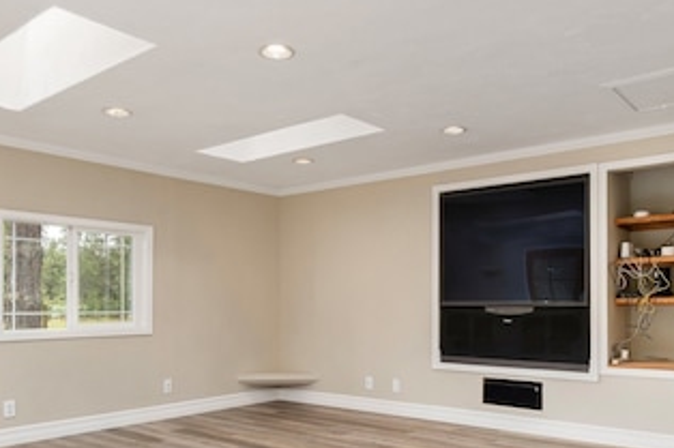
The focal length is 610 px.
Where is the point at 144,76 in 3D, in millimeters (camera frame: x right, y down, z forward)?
(-1136, -862, 3734)

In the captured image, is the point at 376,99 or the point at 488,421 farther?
the point at 488,421

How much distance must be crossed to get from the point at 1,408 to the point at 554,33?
4.72m

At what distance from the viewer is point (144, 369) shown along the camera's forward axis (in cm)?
574

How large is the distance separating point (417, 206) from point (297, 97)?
7.68ft

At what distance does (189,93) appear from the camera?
4021 mm

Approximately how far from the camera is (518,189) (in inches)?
212

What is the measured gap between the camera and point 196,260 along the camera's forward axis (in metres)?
6.33

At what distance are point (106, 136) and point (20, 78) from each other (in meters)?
0.86

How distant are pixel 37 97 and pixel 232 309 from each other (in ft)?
10.3

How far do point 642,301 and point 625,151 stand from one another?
47.1 inches

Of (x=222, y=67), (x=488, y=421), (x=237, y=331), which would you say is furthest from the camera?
(x=237, y=331)

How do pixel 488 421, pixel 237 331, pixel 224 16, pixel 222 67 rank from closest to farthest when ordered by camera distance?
pixel 224 16, pixel 222 67, pixel 488 421, pixel 237 331

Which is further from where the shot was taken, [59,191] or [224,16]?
[59,191]

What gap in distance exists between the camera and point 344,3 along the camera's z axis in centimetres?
284

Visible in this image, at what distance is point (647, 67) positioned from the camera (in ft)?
11.7

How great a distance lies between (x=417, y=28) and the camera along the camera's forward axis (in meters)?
3.10

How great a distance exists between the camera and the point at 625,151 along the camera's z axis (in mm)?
4862

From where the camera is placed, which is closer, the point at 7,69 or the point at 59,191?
the point at 7,69

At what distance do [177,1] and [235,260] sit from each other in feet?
13.7

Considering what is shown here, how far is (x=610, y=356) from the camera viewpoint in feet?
15.9

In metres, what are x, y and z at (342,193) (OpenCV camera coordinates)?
(0.06, -0.31, 6.73)

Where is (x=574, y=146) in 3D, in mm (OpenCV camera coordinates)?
(1951, -618, 5105)
